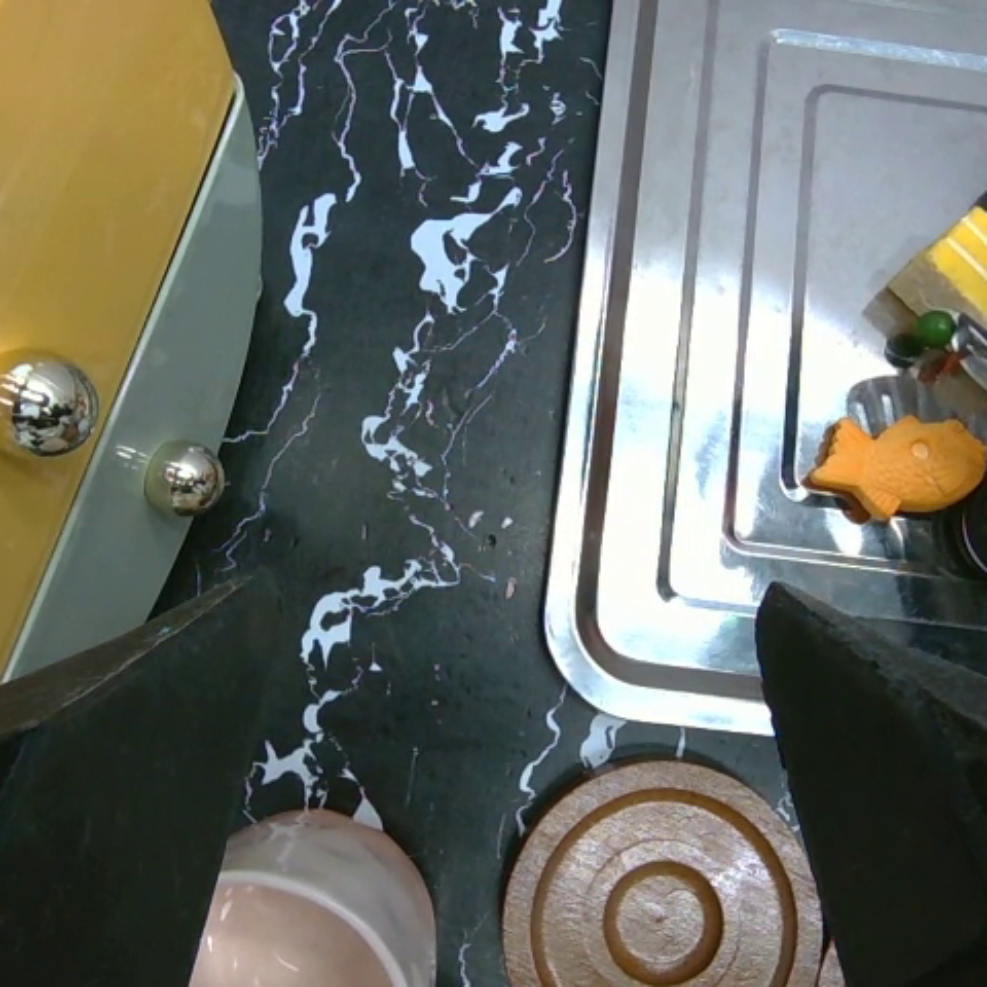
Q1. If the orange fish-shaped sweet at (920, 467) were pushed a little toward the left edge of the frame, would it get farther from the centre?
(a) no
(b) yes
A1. a

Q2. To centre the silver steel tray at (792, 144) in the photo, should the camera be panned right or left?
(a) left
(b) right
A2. b

